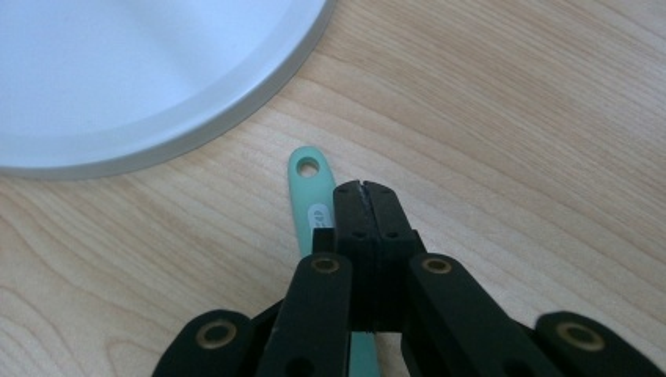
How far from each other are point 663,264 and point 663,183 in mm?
30

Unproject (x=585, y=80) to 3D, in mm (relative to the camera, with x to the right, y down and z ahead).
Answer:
(100, -43, 134)

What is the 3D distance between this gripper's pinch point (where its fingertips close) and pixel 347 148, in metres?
0.026

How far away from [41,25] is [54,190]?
0.066 m

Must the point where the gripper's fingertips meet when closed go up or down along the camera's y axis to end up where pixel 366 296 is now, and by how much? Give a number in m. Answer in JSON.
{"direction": "down", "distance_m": 0.017}

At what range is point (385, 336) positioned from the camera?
0.306 feet

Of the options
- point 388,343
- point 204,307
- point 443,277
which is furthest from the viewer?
point 204,307

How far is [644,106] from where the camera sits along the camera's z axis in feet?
0.430

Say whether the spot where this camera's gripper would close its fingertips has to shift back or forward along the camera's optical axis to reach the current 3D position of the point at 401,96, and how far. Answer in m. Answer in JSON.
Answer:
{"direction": "forward", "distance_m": 0.021}

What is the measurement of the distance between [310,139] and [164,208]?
0.191ft

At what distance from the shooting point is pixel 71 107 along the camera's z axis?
12.3 cm

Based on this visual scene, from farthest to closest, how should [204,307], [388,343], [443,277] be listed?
[204,307] → [388,343] → [443,277]

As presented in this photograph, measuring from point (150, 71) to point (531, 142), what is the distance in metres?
0.145

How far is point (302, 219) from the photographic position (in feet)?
0.367

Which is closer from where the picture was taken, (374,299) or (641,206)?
(374,299)

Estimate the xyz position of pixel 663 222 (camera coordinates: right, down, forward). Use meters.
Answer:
(0.116, 0.012, 0.119)

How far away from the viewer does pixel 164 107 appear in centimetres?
12.2

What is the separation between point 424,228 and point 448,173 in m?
0.023

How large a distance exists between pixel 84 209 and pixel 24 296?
33mm

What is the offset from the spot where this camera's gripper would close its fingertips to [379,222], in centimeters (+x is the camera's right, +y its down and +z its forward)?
(0.2, 0.1, -3.2)

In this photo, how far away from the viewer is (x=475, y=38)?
5.52 inches

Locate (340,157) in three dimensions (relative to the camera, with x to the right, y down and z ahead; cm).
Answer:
(0.3, -1.1, 12.7)

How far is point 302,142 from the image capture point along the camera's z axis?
0.128 meters

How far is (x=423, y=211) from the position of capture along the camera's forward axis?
0.121 m

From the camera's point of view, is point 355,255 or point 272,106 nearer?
point 355,255

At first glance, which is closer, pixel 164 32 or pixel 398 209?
pixel 398 209

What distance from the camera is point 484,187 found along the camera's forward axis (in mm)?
123
